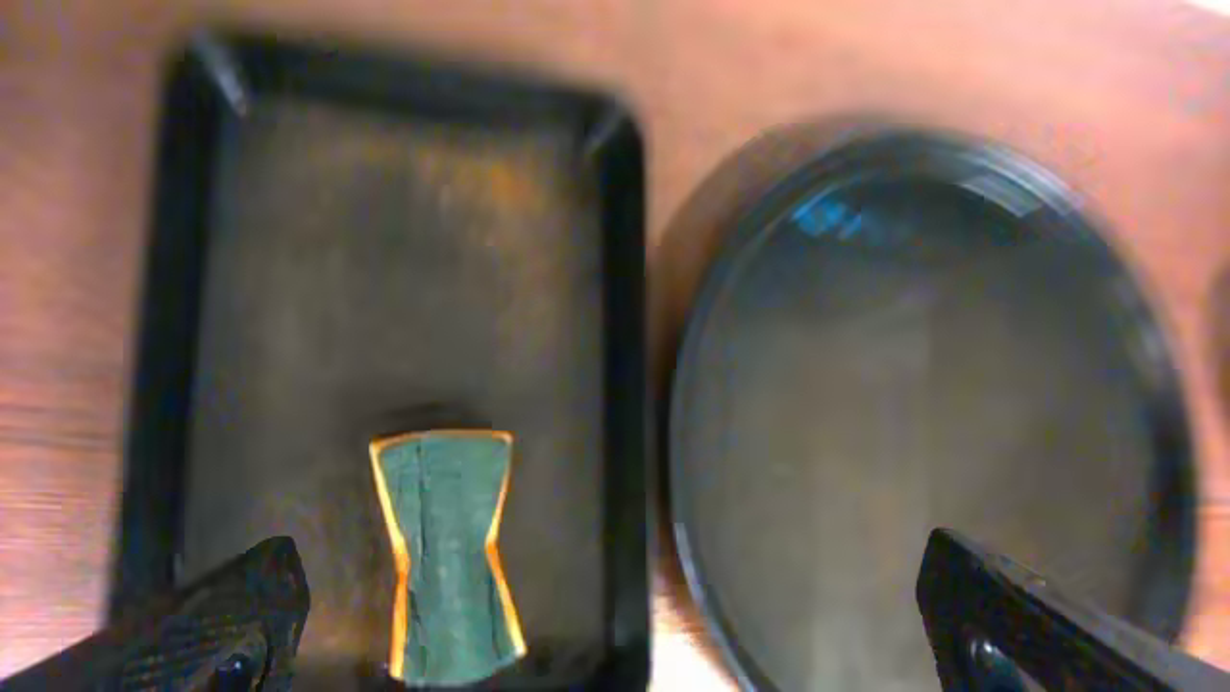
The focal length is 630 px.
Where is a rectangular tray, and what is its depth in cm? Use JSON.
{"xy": [394, 270], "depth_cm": 25.6}
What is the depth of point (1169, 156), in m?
0.430
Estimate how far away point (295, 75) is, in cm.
25.0
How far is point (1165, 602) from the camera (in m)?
0.374
